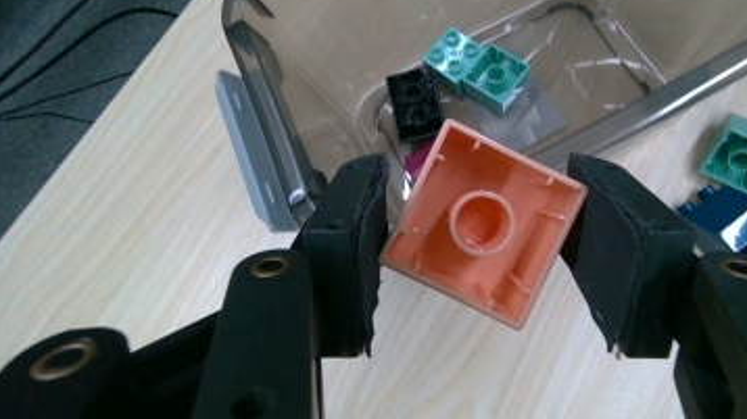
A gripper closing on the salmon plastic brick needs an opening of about 32 millimeters.
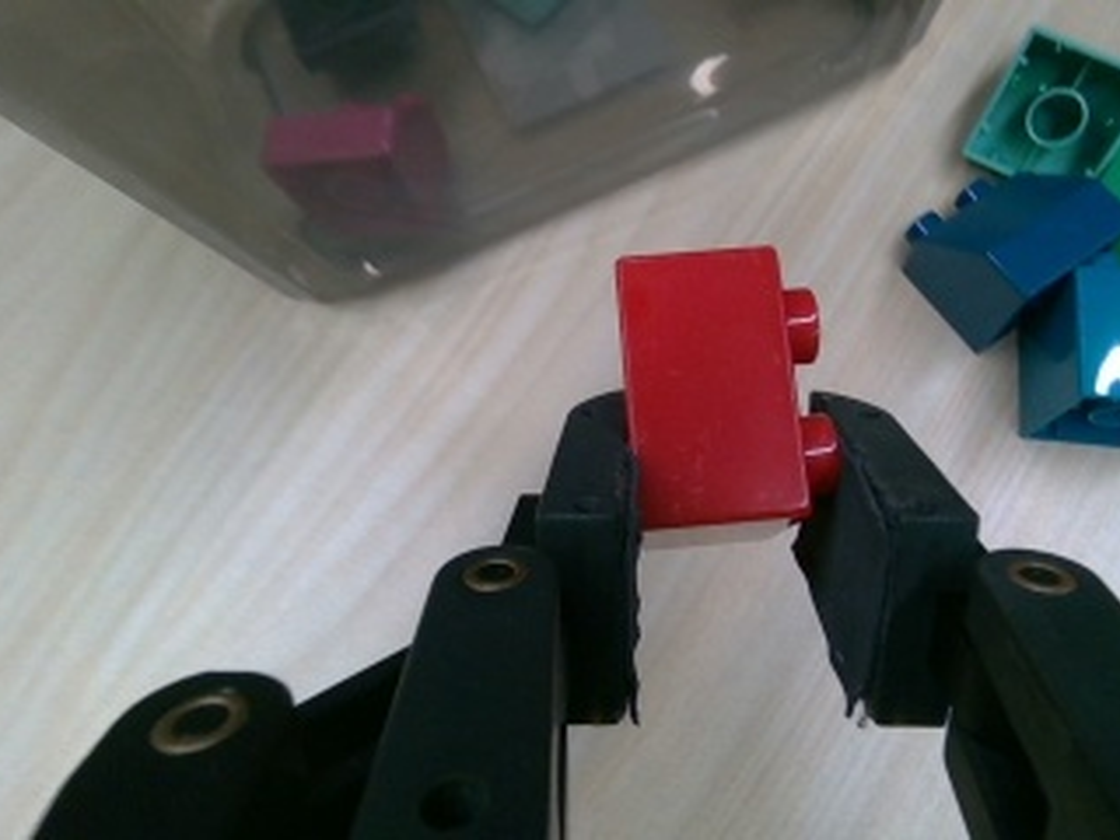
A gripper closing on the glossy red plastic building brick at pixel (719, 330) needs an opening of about 20 millimeters.
